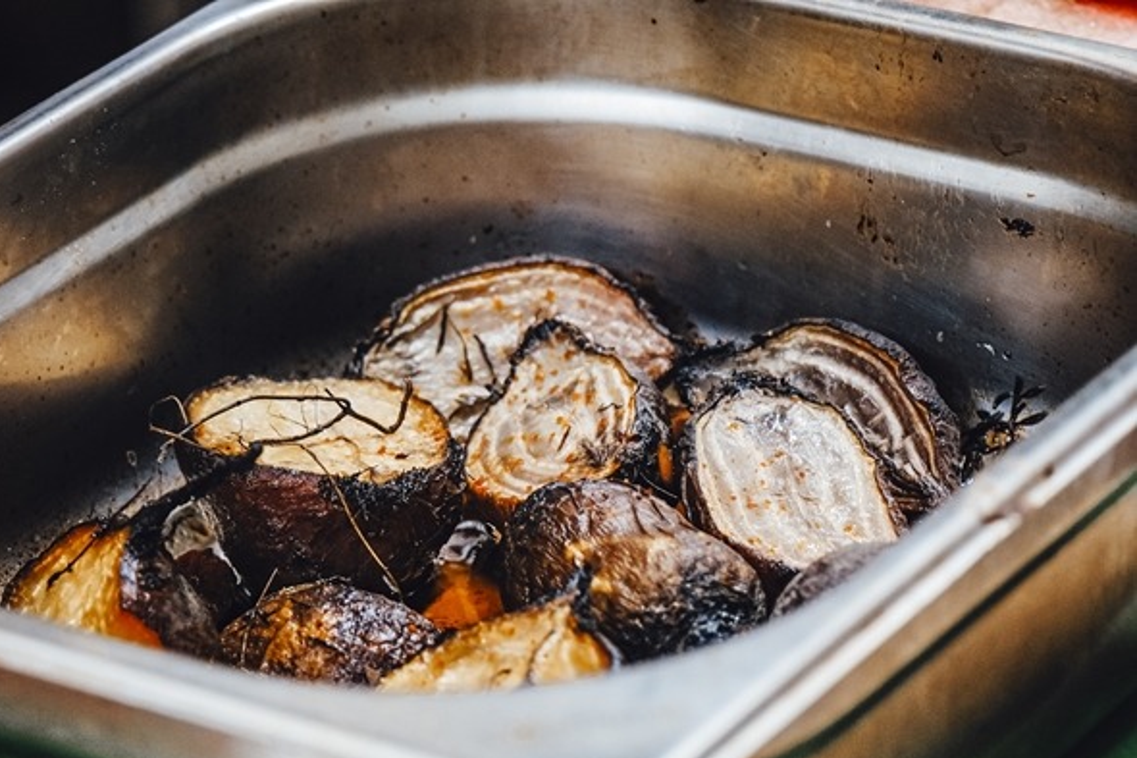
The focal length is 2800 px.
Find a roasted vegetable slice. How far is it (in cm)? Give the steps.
Position in the image: (496, 324)
Endpoints: (357, 355), (646, 309)
Apparent span = √((646 − 357)² + (355 − 309)²) = 293 px
Physical span ≈ 8.2 cm
Distance from the camera = focal length × physical span / apparent span = 2800 × 8.2 / 293 = 78.4 cm
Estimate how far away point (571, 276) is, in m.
0.787
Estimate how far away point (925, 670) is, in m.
0.588
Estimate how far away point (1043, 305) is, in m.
0.763
